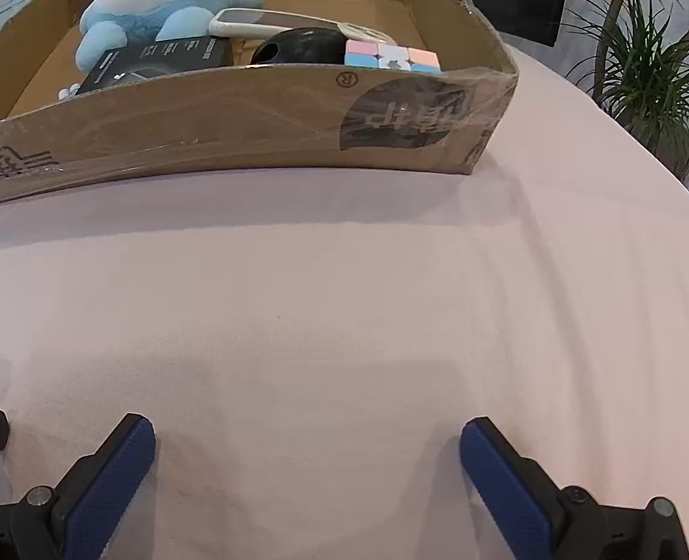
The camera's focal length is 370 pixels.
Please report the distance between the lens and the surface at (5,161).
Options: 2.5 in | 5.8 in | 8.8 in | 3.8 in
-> 5.8 in
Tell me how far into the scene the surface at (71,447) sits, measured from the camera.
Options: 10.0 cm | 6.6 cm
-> 10.0 cm
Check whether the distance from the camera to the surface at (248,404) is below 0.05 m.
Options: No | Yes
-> No
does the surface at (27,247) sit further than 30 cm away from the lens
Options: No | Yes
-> No
